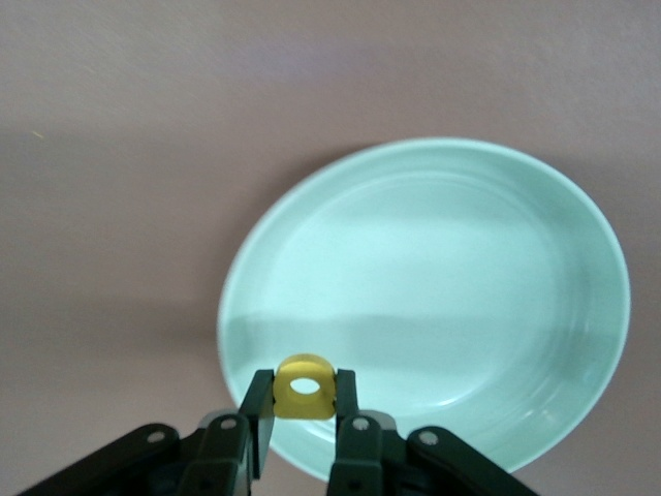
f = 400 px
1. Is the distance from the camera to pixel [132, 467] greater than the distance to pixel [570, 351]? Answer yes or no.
no
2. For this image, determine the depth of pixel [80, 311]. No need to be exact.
21 centimeters
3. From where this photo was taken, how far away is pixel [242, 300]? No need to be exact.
19 centimeters
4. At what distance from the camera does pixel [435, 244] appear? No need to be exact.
20 centimeters
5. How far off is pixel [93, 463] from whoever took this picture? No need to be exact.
10 centimeters
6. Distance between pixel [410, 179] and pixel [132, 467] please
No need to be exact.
15 centimeters
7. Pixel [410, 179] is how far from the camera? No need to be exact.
19 centimeters
